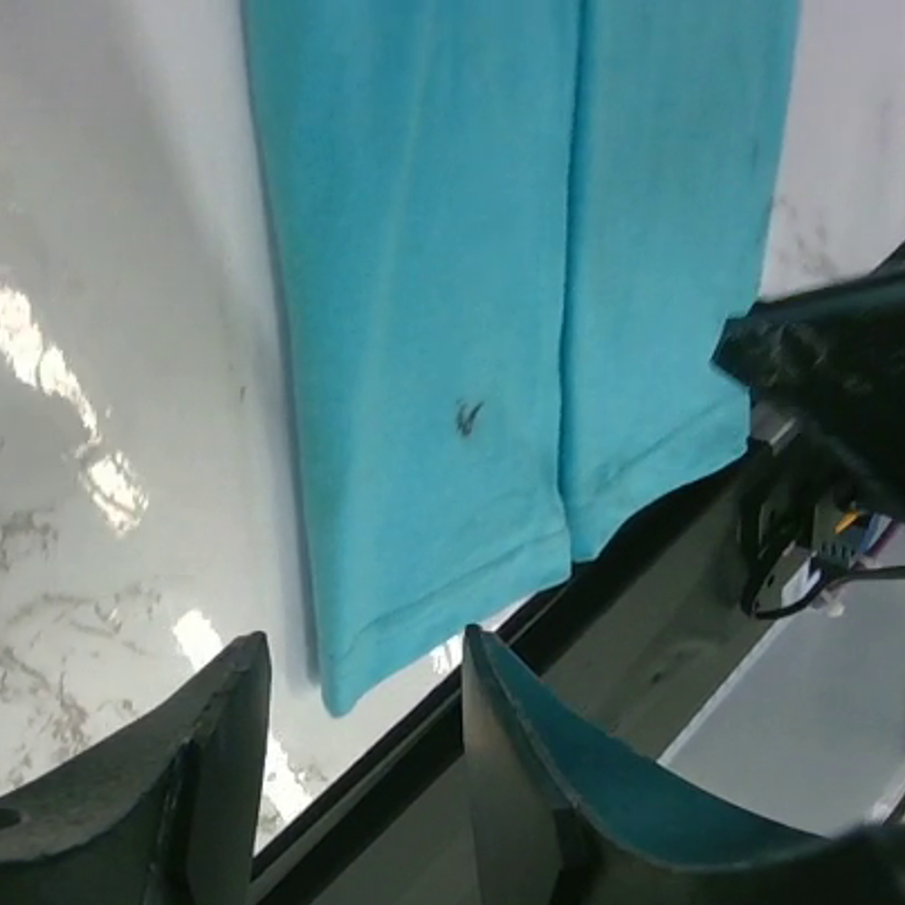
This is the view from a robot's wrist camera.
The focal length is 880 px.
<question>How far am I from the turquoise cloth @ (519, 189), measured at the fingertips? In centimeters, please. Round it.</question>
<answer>14</answer>
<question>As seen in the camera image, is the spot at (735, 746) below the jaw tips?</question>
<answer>yes</answer>
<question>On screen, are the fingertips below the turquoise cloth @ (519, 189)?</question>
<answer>yes</answer>
